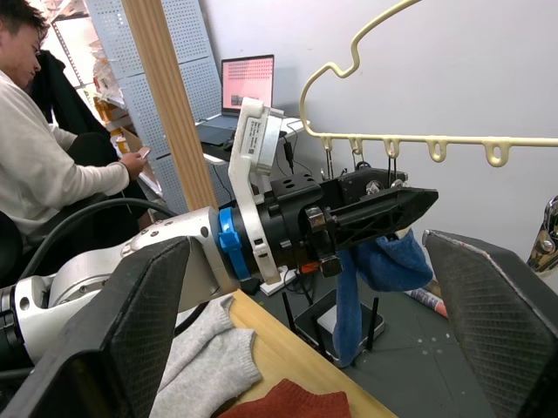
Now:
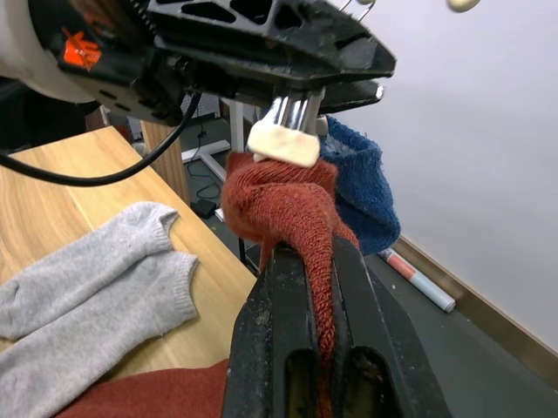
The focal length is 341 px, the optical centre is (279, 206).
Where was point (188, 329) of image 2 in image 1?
[256, 389]
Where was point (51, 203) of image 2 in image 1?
hidden
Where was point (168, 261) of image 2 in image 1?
[232, 337]
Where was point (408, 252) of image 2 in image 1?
hidden
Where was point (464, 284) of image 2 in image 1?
hidden
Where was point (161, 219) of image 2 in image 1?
[222, 304]
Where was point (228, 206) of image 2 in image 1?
moved
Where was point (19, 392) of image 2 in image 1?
out of view
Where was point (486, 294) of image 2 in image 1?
hidden
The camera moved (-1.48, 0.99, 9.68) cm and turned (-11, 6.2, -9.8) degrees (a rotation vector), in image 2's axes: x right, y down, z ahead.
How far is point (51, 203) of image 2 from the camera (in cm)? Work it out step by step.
Match in image 1: hidden, so can't triangulate
Depth ≈ 40.2 cm
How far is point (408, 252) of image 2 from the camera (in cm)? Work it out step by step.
Match in image 1: hidden, so can't triangulate
Depth ≈ 118.0 cm
